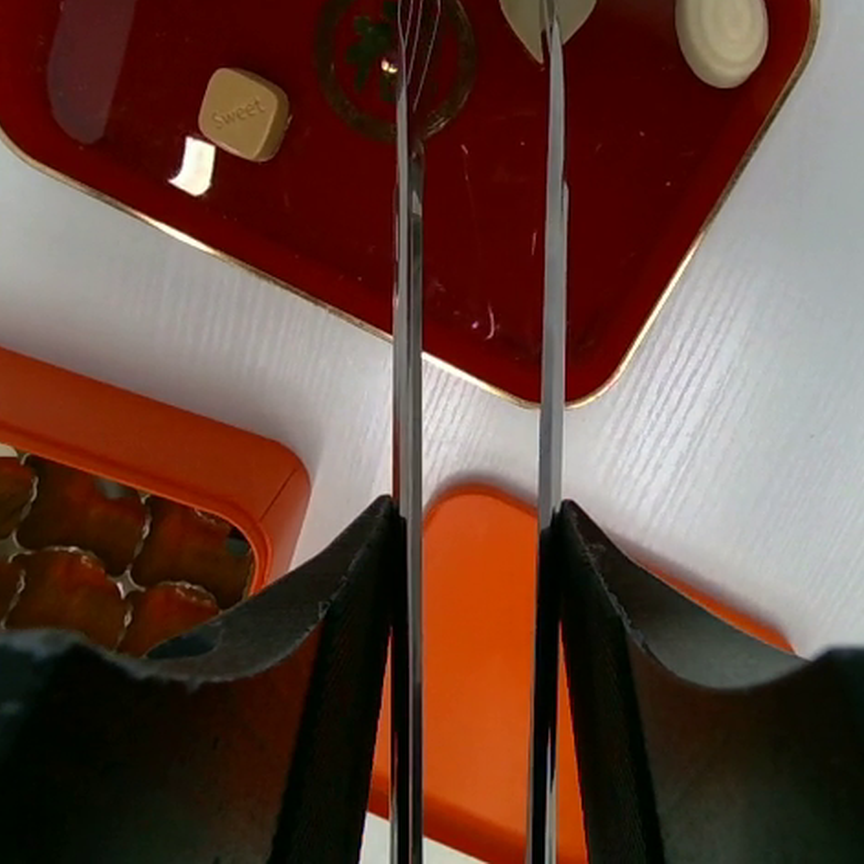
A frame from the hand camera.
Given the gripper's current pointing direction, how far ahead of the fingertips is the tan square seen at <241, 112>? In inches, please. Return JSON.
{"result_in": 5.9}
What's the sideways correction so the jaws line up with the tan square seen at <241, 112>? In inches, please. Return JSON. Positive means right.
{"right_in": -3.2}
